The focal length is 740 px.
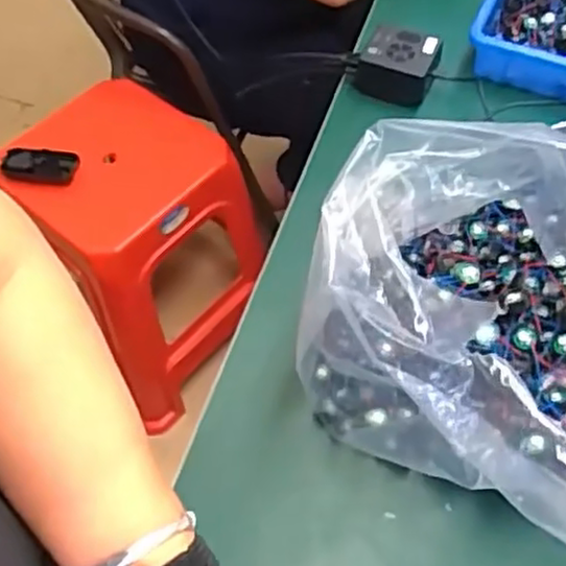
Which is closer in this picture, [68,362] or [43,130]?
[68,362]

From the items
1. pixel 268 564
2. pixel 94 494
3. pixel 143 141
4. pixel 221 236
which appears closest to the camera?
pixel 94 494

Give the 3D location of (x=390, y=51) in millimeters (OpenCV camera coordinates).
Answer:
(117, -254, 792)

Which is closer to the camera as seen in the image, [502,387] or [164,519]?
[164,519]

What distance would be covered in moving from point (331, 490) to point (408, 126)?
28.8 cm

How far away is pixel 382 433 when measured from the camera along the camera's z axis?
1.857 feet

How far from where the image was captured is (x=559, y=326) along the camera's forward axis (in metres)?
0.542

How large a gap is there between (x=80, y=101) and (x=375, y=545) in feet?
2.916

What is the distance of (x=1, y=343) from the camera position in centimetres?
31.3

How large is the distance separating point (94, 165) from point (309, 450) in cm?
68.9

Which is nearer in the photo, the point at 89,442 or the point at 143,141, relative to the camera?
the point at 89,442

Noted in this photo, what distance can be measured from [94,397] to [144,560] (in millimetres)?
71

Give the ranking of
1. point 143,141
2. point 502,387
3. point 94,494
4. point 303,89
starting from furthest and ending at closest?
point 143,141, point 303,89, point 502,387, point 94,494

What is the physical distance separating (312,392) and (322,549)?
0.386ft

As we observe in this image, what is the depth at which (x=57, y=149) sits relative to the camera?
3.661 ft

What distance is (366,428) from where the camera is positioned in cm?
57.2

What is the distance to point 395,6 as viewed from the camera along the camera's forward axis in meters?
0.940

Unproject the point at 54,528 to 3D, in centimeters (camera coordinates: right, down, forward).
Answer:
(-9.6, 10.3, 31.8)

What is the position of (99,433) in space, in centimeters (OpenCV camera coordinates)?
(-7.9, 6.4, 32.1)

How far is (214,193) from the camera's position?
1.142 m

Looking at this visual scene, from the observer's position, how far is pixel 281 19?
41.01 inches

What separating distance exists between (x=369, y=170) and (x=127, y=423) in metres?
0.255

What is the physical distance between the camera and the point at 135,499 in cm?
32.2
